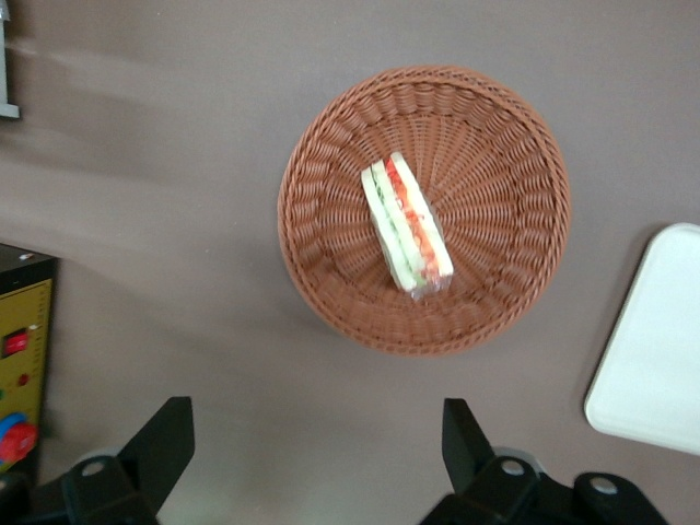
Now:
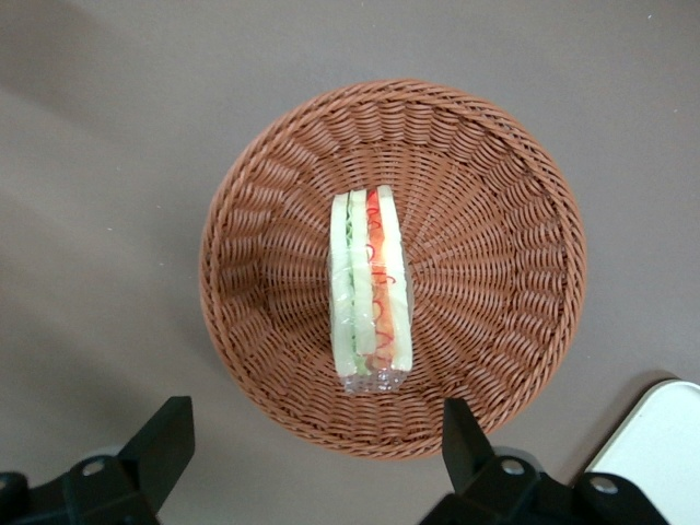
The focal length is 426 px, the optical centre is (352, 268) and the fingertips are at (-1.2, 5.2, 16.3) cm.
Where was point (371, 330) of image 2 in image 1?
[417, 254]
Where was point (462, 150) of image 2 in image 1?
[443, 106]
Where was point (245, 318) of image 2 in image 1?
[325, 281]
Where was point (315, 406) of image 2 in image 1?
[394, 330]
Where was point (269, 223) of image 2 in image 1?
[319, 208]
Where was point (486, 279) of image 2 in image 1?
[492, 196]
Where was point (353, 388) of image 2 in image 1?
[418, 296]
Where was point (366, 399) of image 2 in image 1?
[431, 315]
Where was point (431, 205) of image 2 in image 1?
[433, 154]
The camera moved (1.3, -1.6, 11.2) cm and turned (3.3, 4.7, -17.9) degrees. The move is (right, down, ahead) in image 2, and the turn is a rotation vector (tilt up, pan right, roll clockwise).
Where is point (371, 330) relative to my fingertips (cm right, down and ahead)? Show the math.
Match in image 1: (417, 254)
Lens distortion: small
Corrected for the turn = (417, 254) rotated by (-3.3, -4.7, 17.9) degrees = (380, 293)
Parallax in y = 293 − 330 = -37 px
Pixels from centre = 293 − 268 = 25 px
Depth = (focal length × move down − pixels from centre × move ahead) / parallax = (426 × (-1.6) − 25 × 11.2) / (-37) = (-681.6 − 280) / (-37) = -961.6 / (-37) = 26.0 cm
Right of the camera = (x − centre x) × depth / focal length = (371 − 352) × 26.0 / 426 = 1.2 cm
Down from the camera = (y − centre y) × depth / focal length = (330 − 268) × 26.0 / 426 = 3.8 cm
Offset = (right, down, depth) − fingertips = (1.2, 3.8, 26.0) − (-1.2, 5.2, 16.3) = (2.4, -1.4, 9.7) cm
If I closed now, would that point be between the fingertips? no
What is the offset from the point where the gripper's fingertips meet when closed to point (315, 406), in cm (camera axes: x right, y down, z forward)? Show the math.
Match in image 1: (394, 330)
Lens distortion: small
Corrected for the turn = (394, 330) rotated by (-3.3, -4.7, 17.9) degrees = (335, 359)
Parallax in y = 359 − 406 = -47 px
Pixels from centre = 359 − 268 = 91 px
Depth = (focal length × move down − pixels from centre × move ahead) / parallax = (426 × (-1.6) − 91 × 11.2) / (-47) = (-681.6 − 1019.2) / (-47) = -1700.8 / (-47) = 36.2 cm
Right of the camera = (x − centre x) × depth / focal length = (315 − 352) × 36.2 / 426 = -3.1 cm
Down from the camera = (y − centre y) × depth / focal length = (406 − 268) × 36.2 / 426 = 11.7 cm
Offset = (right, down, depth) − fingertips = (-3.1, 11.7, 36.2) − (-1.2, 5.2, 16.3) = (-1.9, 6.5, 19.9) cm
If I closed now, would that point be between the fingertips? no
